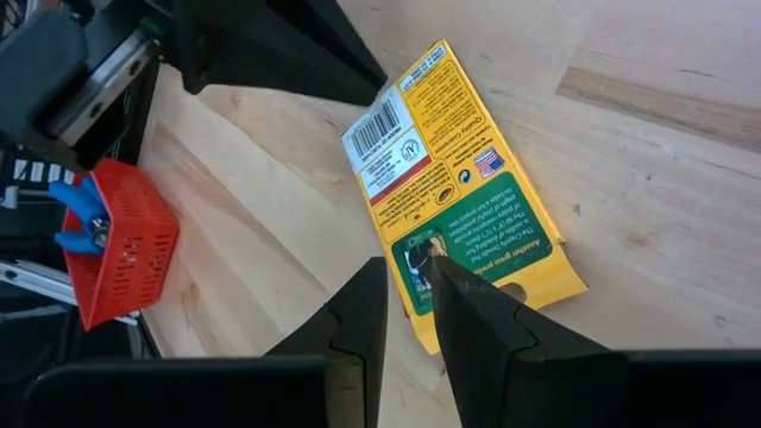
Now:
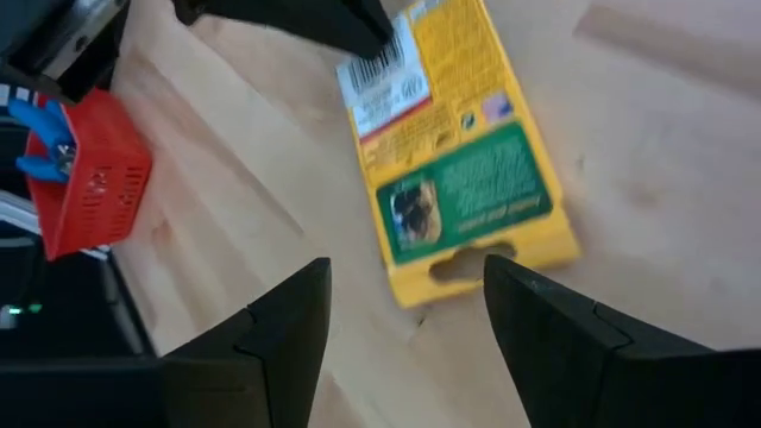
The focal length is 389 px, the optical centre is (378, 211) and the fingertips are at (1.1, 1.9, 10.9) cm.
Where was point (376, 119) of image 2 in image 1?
[382, 181]
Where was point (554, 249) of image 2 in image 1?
[560, 286]
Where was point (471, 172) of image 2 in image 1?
[474, 223]
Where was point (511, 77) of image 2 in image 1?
[498, 135]
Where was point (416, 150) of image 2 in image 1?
[422, 206]
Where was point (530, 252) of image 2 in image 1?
[538, 291]
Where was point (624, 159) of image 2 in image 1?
[615, 202]
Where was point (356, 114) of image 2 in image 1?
[364, 178]
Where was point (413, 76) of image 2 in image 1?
[410, 140]
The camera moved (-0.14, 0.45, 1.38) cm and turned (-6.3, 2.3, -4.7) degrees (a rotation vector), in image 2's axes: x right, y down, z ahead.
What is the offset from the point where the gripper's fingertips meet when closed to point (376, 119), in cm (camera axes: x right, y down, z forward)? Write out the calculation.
In image 1: (382, 181)
Lens distortion: small
With the camera's turn undone = (382, 181) rotated by (6.3, -2.3, 4.7) degrees = (371, 137)
Shift in y = 137 - 119 = 18 px
Pixels from centre = 137 - 211 = -74 px
Depth = (focal length * move down - pixels from centre * move ahead) / shift = (389 * 0.45 - (-74) * 1.38) / 18 = (175.05 - (-102.12)) / 18 = 277.17 / 18 = 15.4 cm
Right of the camera = (x - centre x) * depth / focal length = (376 - 378) * 15.4 / 389 = -0.1 cm
Down from the camera = (y - centre y) * depth / focal length = (119 - 211) * 15.4 / 389 = -3.6 cm
From the fingertips = (right, down, depth) - fingertips = (-0.1, -3.6, 15.4) - (1.1, 1.9, 10.9) = (-1.2, -5.5, 4.5) cm
Between the fingers? no
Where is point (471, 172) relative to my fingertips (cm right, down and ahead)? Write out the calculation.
In image 1: (474, 223)
Lens distortion: small
With the camera's turn undone = (474, 223) rotated by (6.3, -2.3, 4.7) degrees = (458, 187)
Shift in y = 187 - 172 = 15 px
Pixels from centre = 187 - 211 = -24 px
Depth = (focal length * move down - pixels from centre * move ahead) / shift = (389 * 0.45 - (-24) * 1.38) / 15 = (175.05 - (-33.12)) / 15 = 208.17 / 15 = 13.9 cm
Right of the camera = (x - centre x) * depth / focal length = (471 - 378) * 13.9 / 389 = 3.3 cm
Down from the camera = (y - centre y) * depth / focal length = (172 - 211) * 13.9 / 389 = -1.4 cm
From the fingertips = (right, down, depth) - fingertips = (3.3, -1.4, 13.9) - (1.1, 1.9, 10.9) = (2.2, -3.3, 3.0) cm
Between the fingers? no
